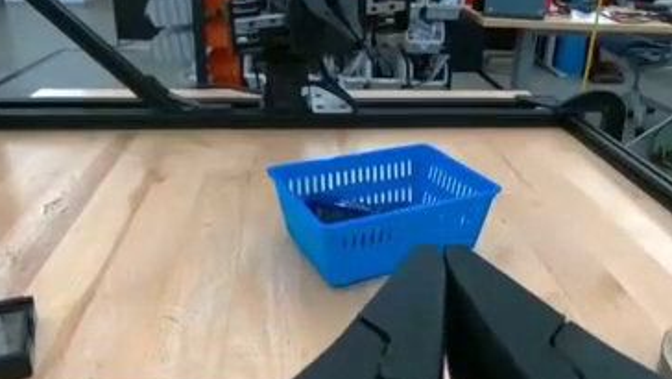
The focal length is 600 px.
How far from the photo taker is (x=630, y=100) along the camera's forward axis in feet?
10.314

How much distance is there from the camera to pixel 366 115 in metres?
0.740

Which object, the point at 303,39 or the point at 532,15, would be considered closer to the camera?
the point at 303,39

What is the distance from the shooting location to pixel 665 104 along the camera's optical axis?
3172 mm

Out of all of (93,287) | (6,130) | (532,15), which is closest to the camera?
(93,287)

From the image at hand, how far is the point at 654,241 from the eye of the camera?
486 mm

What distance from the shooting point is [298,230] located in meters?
0.450

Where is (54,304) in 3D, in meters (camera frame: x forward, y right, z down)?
(0.409, -0.183, 0.074)

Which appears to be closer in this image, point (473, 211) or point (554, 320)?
point (554, 320)

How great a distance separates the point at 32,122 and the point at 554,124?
0.638 m

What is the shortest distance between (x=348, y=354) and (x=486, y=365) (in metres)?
0.019

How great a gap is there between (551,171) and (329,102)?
0.286 meters

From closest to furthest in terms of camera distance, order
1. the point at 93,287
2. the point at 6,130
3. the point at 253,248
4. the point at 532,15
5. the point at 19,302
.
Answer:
the point at 19,302
the point at 93,287
the point at 253,248
the point at 6,130
the point at 532,15

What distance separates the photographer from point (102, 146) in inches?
26.58

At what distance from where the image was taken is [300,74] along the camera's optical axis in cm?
72.1

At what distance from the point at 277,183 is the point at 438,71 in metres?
1.903

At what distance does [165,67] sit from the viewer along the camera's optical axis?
8.674ft

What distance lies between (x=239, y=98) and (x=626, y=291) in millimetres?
527

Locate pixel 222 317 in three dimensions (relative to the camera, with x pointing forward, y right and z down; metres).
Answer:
(0.396, -0.072, 0.082)

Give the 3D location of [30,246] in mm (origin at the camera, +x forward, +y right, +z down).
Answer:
(477, -232, 43)

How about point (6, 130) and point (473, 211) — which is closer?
point (473, 211)

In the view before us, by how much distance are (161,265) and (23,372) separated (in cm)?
12.6

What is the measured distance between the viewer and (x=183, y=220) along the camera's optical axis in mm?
517
